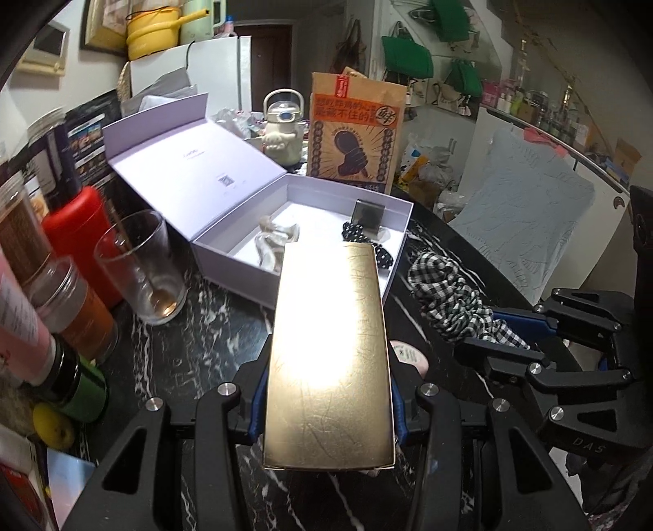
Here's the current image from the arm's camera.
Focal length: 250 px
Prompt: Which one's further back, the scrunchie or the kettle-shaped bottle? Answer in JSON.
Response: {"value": "kettle-shaped bottle"}

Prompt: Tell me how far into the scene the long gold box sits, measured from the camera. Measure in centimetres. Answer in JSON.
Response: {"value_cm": 8.6}

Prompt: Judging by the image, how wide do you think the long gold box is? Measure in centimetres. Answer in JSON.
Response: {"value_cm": 4.3}

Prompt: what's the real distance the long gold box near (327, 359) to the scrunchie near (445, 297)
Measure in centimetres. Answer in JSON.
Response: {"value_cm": 7.3}

